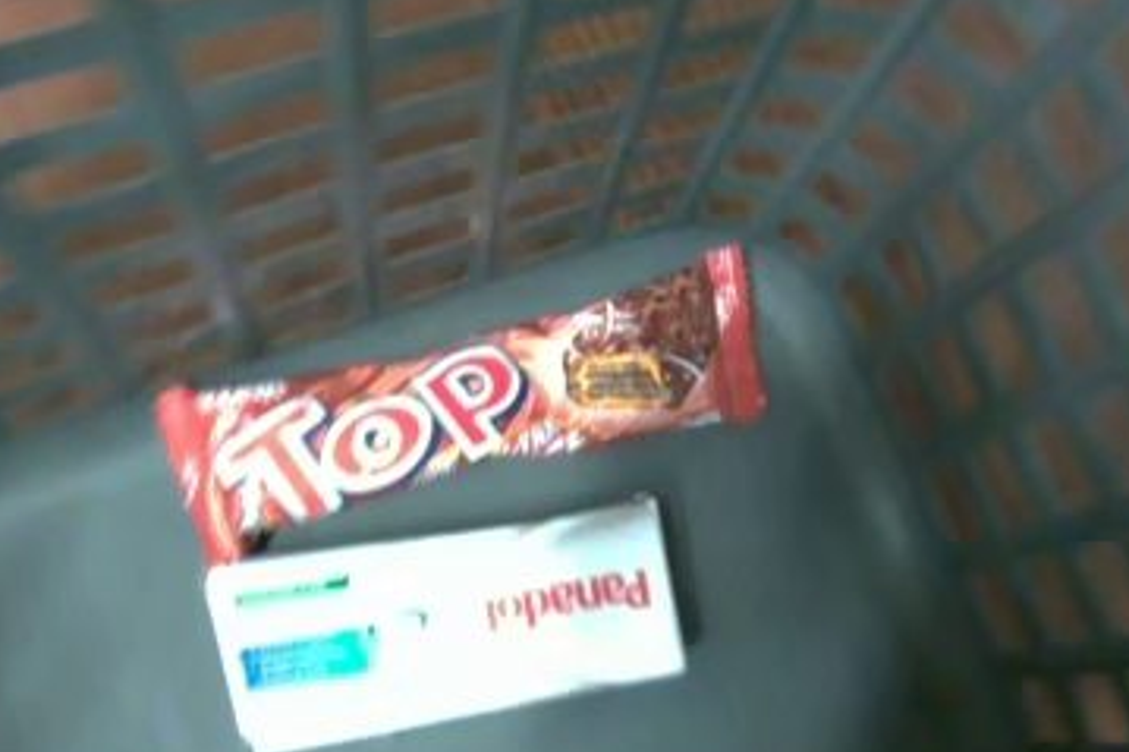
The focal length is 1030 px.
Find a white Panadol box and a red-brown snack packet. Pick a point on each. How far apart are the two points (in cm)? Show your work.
White Panadol box: at (404, 634), depth ~ 27.6 cm
Red-brown snack packet: at (633, 366), depth ~ 31.0 cm
Offset in the image plane ~ 10.1 cm
Depth offset = 31.0 - 27.6 = 3.4 cm
Distance = sqrt(offset in the image plane**2 + depth offset**2) = sqrt(10.1**2 + 3.4**2) = 10.7 cm
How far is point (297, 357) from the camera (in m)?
0.298
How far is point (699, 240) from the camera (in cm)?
32.0
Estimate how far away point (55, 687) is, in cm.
28.6
